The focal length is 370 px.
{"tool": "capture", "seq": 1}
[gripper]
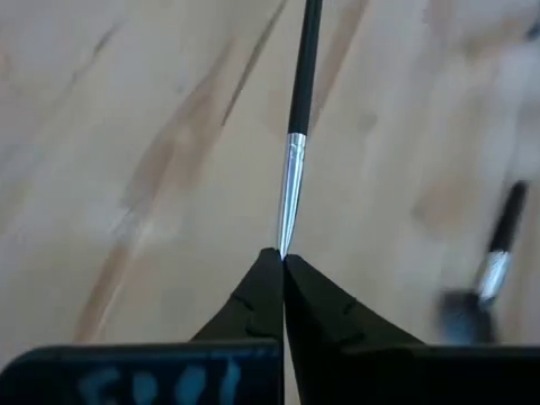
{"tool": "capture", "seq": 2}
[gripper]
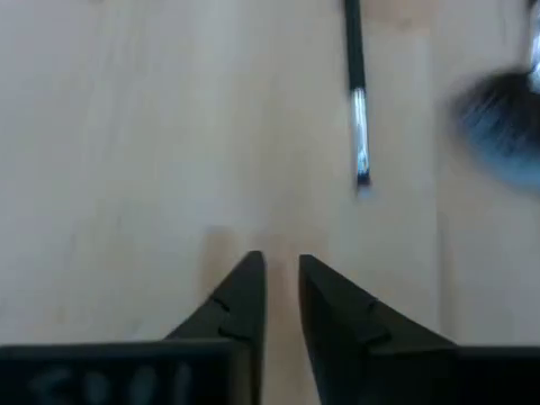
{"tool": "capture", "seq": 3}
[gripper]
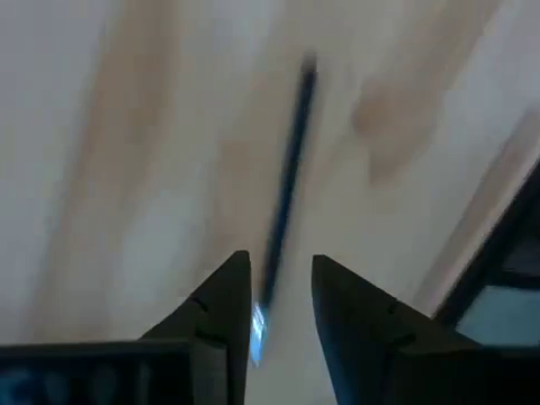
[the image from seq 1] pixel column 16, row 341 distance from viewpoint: 10cm
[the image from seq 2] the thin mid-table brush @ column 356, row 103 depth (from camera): 14cm
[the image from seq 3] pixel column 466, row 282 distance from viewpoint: 20cm
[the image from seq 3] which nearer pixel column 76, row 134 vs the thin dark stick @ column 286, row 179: pixel column 76, row 134
